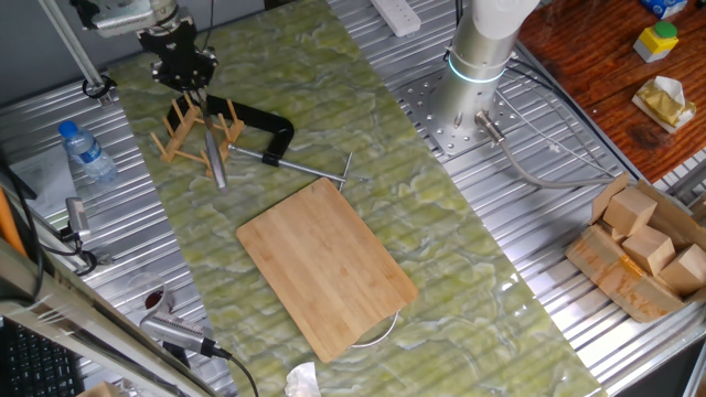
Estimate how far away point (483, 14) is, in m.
0.93
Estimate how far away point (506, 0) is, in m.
0.89
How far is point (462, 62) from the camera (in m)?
1.06
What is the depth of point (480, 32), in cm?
97.1
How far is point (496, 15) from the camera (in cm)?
92.2
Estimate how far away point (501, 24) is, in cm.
94.1
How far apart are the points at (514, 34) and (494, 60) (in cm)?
6.4
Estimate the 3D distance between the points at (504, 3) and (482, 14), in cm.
4.5
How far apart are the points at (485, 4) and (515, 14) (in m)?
0.06
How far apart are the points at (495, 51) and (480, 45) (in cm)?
3.4
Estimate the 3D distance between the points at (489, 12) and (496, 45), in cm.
8.8
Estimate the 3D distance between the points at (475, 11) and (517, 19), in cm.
7.7
